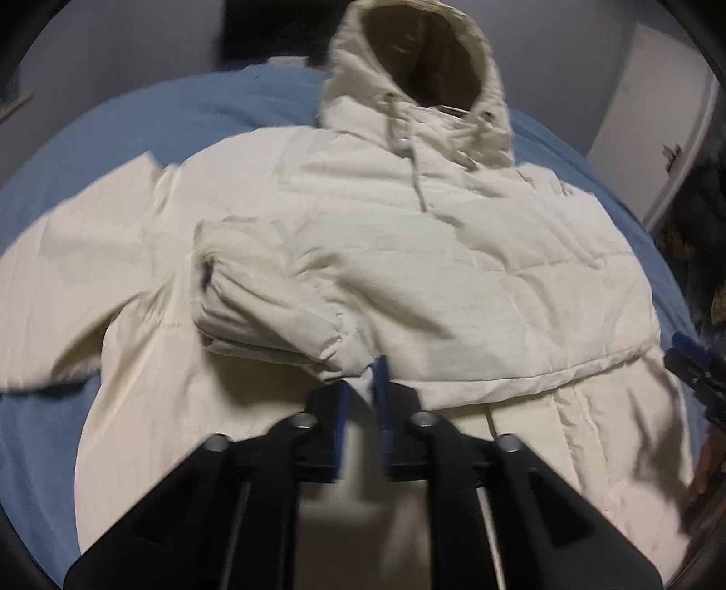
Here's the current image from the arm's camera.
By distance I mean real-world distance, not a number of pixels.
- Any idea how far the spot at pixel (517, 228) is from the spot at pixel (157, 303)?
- approximately 27.4 centimetres
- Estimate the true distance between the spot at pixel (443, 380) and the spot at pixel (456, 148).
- approximately 26.6 centimetres
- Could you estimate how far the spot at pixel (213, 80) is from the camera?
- approximately 47.8 centimetres
